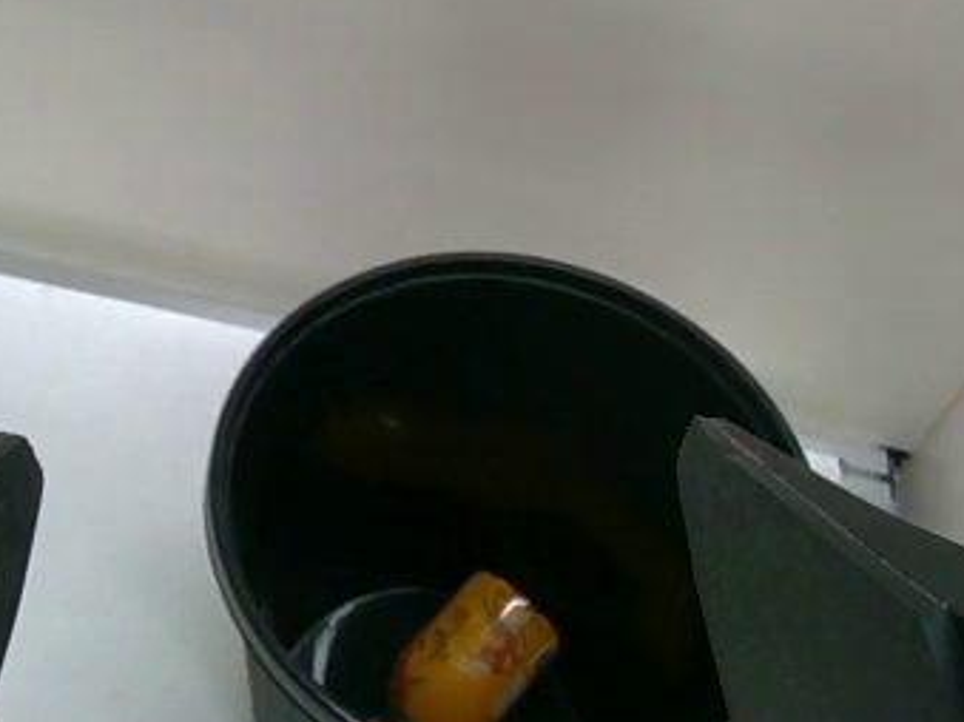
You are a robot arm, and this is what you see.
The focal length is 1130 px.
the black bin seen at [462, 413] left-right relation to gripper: Right.
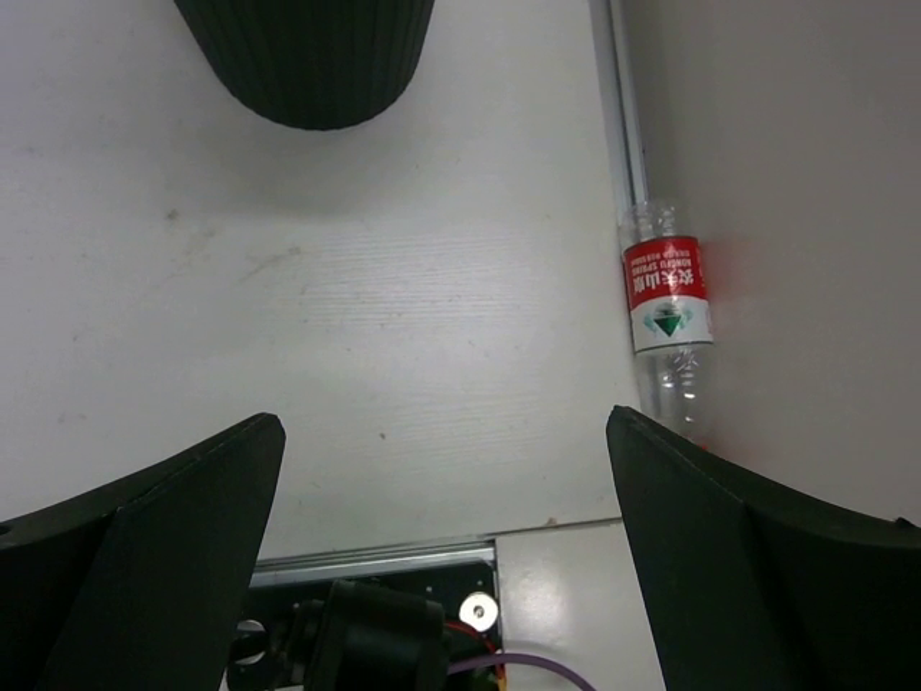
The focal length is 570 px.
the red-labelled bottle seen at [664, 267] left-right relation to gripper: Right.
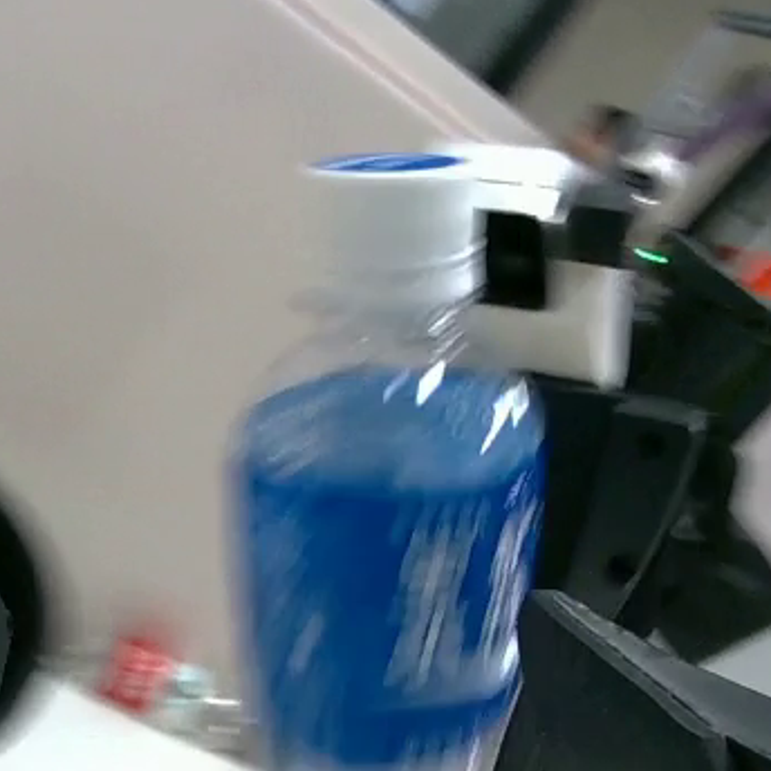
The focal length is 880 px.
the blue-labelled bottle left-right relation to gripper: Right.
